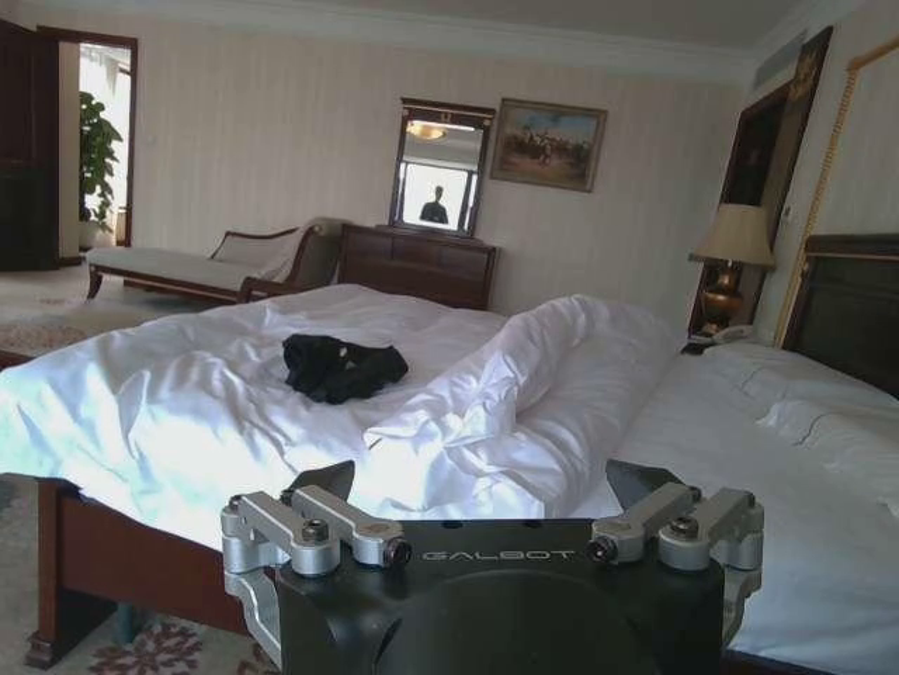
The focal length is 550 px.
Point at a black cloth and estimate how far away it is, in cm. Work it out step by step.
Position in the image: (335, 371)
Edge pixels: (285, 363), (396, 381)
Apparent size = sqrt((396 - 285)^2 + (381 - 363)^2) = 112 px
Physical size ≈ 24.3 cm
Depth = focal length * physical size / apparent size = 550 * 24.3 / 112 = 119.3 cm
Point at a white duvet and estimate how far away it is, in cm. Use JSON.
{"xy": [170, 415], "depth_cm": 94.3}
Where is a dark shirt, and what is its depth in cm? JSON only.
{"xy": [436, 214], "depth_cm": 433.6}
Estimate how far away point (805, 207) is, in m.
2.667
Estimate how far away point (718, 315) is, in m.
2.960
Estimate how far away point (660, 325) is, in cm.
182.0
